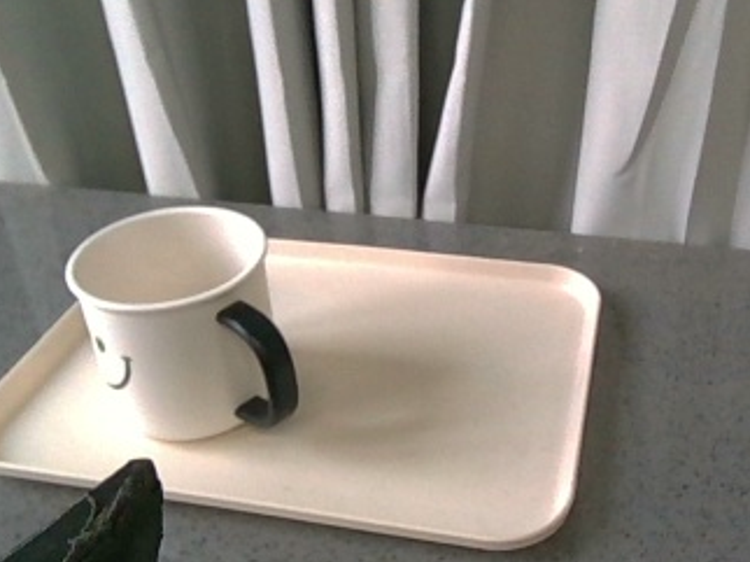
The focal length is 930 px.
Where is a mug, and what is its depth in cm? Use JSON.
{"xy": [168, 283], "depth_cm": 49.0}
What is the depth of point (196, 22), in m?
0.633
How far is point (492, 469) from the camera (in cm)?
44.3
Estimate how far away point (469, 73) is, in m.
0.575
